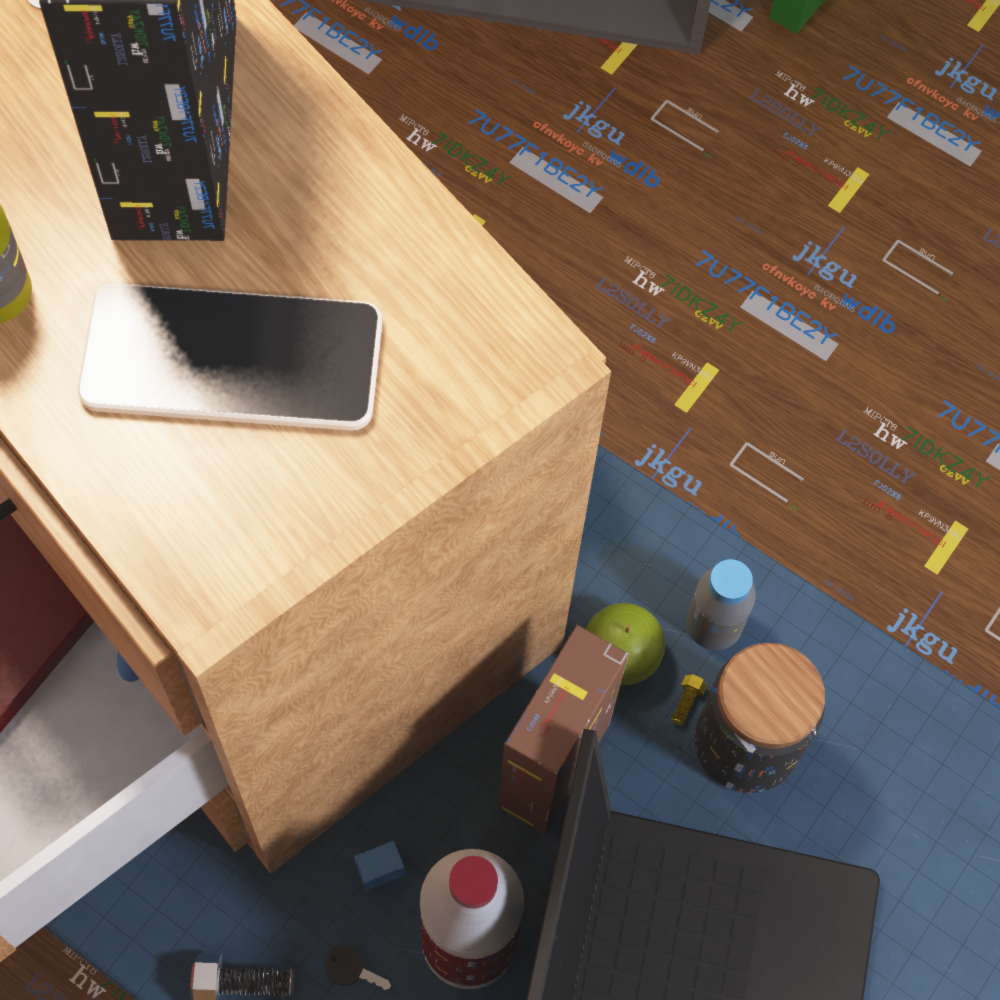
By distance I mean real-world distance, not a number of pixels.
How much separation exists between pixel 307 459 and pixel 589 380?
157 millimetres

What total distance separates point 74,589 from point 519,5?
1785mm

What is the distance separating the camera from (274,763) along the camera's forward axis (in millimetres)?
1157

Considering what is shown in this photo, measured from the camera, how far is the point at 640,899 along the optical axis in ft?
4.42

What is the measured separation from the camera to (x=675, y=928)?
1.34 m

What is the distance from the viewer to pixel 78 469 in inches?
39.09

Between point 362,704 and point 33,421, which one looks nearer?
point 33,421

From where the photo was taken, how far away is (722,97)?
265.2 cm

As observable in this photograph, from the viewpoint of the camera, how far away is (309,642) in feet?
3.37

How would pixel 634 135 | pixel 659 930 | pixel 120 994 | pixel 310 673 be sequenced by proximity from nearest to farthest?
pixel 310 673
pixel 659 930
pixel 120 994
pixel 634 135

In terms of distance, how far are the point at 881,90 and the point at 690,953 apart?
5.424 feet

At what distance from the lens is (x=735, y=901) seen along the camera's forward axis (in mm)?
1350

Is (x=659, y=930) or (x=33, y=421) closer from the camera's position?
(x=33, y=421)

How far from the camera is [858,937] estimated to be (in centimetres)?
134.3

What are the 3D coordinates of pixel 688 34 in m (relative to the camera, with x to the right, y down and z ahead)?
(0.266, -0.656, 2.672)

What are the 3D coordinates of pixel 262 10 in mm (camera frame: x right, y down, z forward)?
(-140, -288, 1114)

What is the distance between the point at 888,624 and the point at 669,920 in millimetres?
1075
